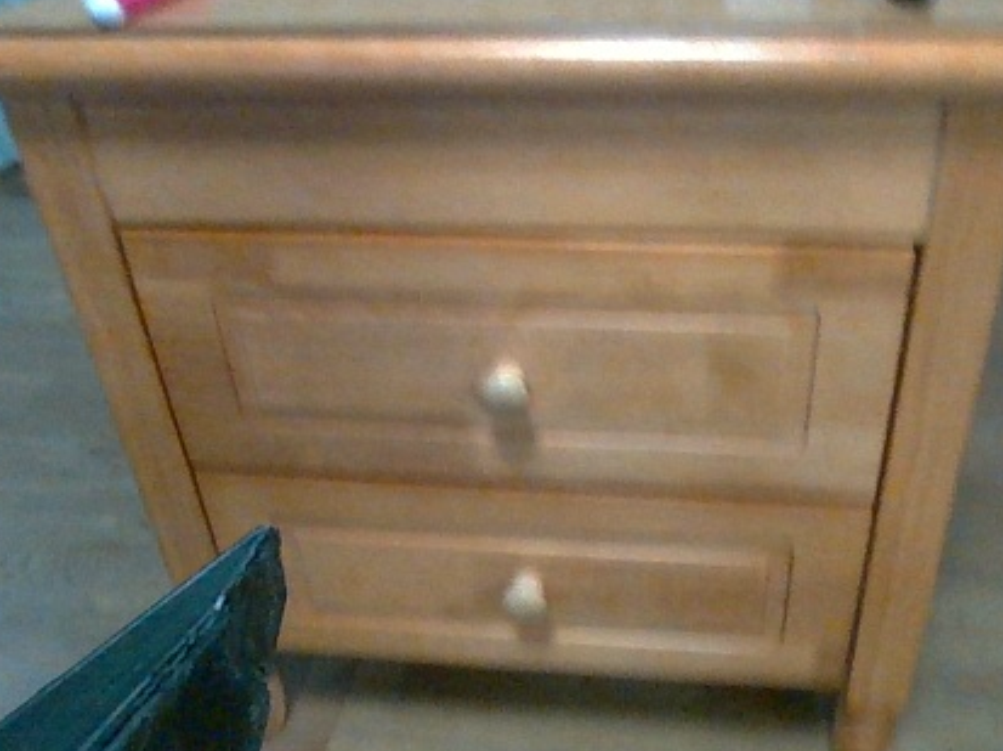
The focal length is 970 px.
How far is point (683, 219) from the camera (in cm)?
42.5
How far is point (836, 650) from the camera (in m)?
0.563
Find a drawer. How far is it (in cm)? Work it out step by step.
Position in the image: (727, 370)
Edges: (157, 348), (892, 375)
Size in the image = √((892 − 157)² + (375 − 348)²) = 735 px
Actual size ≈ 36.4 cm
Depth = focal length × actual size ÷ size in the image = 970 × 36.4 ÷ 735 = 48.0 cm
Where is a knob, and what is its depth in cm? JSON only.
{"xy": [523, 596], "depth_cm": 54.4}
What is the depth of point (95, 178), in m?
0.445
